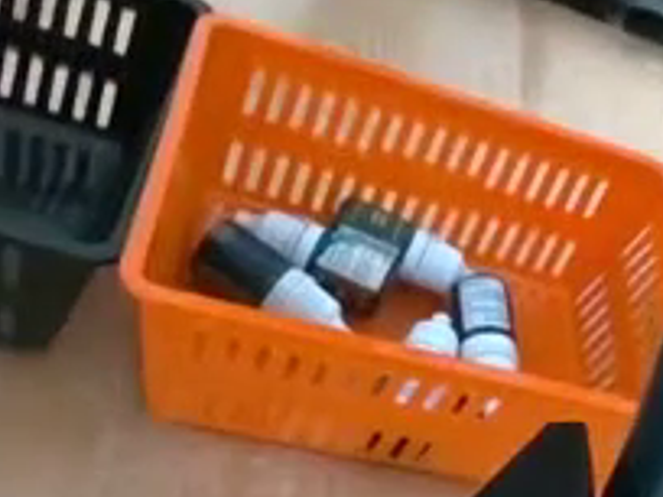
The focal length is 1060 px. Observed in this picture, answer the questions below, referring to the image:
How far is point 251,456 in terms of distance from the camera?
272 millimetres

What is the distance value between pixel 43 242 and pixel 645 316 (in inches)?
6.60

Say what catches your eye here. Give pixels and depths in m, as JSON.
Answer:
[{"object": "orange basket", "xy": [404, 297], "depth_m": 0.324}]

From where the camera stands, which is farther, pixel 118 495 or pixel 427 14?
pixel 427 14

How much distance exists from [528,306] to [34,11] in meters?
0.169

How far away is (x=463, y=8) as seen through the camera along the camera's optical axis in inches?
18.59

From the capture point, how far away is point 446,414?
0.256m

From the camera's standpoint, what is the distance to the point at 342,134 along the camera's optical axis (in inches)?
12.81

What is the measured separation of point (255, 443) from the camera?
0.276m

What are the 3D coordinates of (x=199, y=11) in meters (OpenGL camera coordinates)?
(-0.034, 0.066, -0.310)

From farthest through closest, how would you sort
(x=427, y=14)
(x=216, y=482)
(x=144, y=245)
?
1. (x=427, y=14)
2. (x=216, y=482)
3. (x=144, y=245)

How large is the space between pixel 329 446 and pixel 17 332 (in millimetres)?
78

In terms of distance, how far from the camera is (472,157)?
32.9cm

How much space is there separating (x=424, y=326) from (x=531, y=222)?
0.061 meters

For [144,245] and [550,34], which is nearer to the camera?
[144,245]

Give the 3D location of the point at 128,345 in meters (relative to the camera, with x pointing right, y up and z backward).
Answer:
(-0.050, -0.025, -0.286)

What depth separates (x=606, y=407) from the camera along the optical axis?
248 millimetres

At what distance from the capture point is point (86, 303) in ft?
0.959
